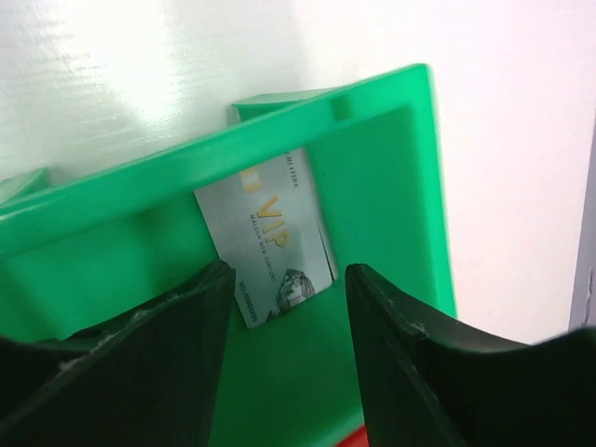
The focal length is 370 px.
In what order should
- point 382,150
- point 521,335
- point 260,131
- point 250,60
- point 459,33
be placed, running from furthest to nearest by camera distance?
point 521,335, point 459,33, point 250,60, point 382,150, point 260,131

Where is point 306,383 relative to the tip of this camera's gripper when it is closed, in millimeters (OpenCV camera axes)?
(7, 49, 2)

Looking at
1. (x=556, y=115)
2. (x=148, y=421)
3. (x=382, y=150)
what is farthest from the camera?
(x=556, y=115)

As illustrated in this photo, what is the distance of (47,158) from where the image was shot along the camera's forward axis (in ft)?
0.446

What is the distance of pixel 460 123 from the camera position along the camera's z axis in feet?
0.758

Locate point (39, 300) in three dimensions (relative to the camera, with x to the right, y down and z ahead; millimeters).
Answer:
(-102, 32, 145)

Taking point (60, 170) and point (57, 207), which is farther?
point (60, 170)

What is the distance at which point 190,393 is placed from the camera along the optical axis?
8.6 centimetres

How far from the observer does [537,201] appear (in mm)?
294

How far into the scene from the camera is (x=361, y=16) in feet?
0.591

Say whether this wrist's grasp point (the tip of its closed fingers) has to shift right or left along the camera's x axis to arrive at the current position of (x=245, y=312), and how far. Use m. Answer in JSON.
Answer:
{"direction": "left", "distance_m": 0.023}

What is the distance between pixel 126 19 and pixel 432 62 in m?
0.160

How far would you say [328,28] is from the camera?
6.85 inches

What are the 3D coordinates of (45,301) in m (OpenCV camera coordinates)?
(-0.101, 0.032, 0.146)

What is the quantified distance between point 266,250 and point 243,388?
6.3 cm

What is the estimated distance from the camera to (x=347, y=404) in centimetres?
13.7

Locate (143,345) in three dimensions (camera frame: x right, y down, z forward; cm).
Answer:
(-2.6, 2.2, 6.3)

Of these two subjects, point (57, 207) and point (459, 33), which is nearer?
point (57, 207)

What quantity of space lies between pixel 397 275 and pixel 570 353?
125 mm

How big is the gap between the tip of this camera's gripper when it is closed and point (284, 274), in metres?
0.042

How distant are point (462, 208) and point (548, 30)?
13.5 centimetres

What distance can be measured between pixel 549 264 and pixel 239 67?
325 millimetres

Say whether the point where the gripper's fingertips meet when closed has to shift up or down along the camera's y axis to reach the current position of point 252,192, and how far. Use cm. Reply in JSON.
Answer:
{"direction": "up", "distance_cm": 3.2}

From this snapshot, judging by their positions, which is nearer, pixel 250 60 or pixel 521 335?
pixel 250 60

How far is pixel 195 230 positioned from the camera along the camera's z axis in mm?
167

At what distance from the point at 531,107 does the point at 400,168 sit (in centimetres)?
20.2

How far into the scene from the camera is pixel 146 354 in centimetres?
6.2
